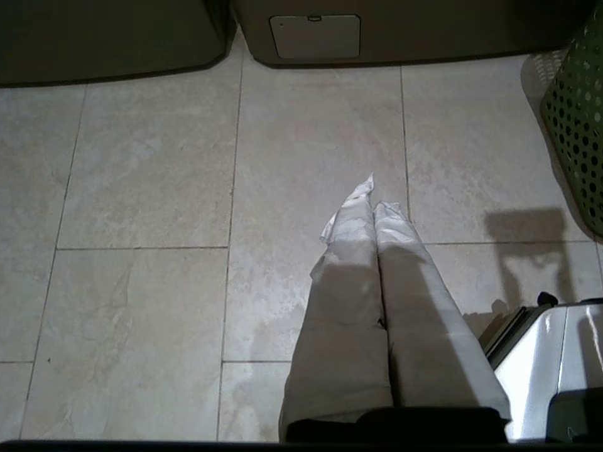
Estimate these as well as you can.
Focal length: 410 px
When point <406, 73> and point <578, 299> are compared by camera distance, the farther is point <406, 73>.
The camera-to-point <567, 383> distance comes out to 41.4 centimetres.
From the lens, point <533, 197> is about 72.6 centimetres away.
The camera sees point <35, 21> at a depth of 73.2 centimetres.
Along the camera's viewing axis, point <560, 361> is 42.0 centimetres out.
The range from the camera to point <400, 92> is 81.5 centimetres.
